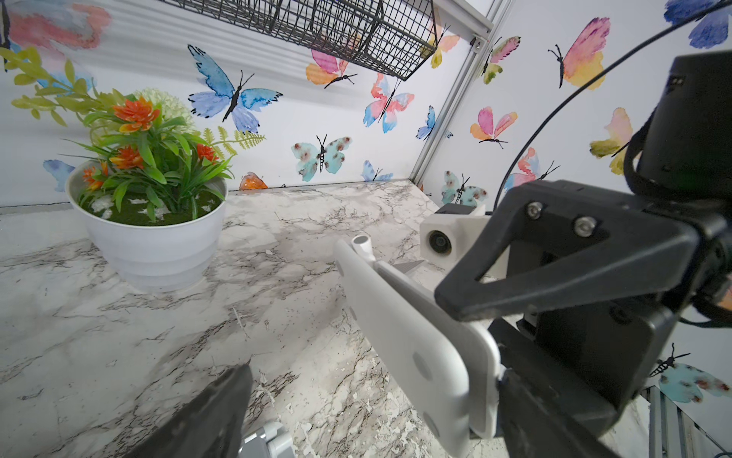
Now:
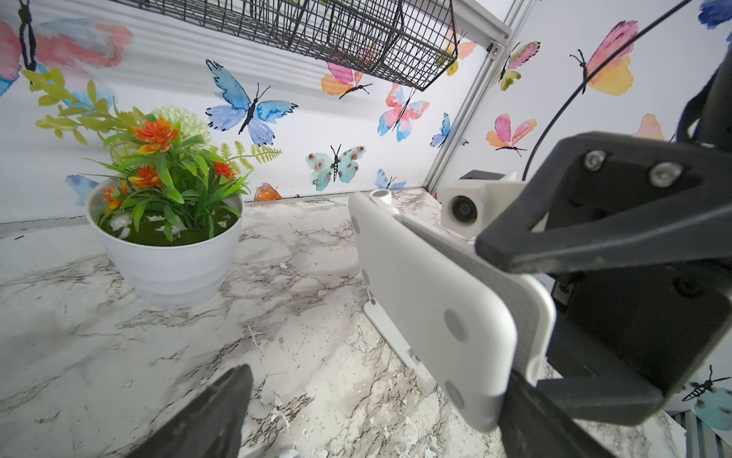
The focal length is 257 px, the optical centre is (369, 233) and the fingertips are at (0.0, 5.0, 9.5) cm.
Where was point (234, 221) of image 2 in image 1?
[218, 204]
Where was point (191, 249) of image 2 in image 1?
[174, 230]
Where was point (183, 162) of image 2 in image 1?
[165, 142]
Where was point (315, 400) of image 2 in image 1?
[300, 377]
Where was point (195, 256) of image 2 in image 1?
[178, 237]
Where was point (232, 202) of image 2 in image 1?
[216, 186]
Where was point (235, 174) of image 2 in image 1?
[217, 158]
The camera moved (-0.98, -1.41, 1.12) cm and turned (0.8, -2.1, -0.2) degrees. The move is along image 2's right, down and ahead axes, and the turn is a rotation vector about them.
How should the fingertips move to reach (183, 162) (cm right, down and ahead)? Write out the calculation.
Same point in image 1: (165, 142)
Lens distortion: small, but non-square pixels can throw off triangulation
Depth ≈ 21.1 cm
Right of the camera ≈ -15.3 cm
Down from the camera ≈ -5.4 cm
From the fingertips = (right, down, depth) - fingertips = (-15.3, -5.4, 21.1) - (0.0, 5.0, 9.5) = (-15.3, -10.4, 11.6) cm
Between the fingers? no
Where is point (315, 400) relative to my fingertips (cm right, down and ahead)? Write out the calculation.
Same point in image 1: (300, 377)
Lens distortion: small, but non-square pixels can throw off triangulation
Depth ≈ 28.9 cm
Right of the camera ≈ -6.1 cm
Down from the camera ≈ 17.6 cm
From the fingertips = (right, down, depth) - fingertips = (-6.1, 17.6, 28.9) - (0.0, 5.0, 9.5) = (-6.1, 12.6, 19.4) cm
Between the fingers? no
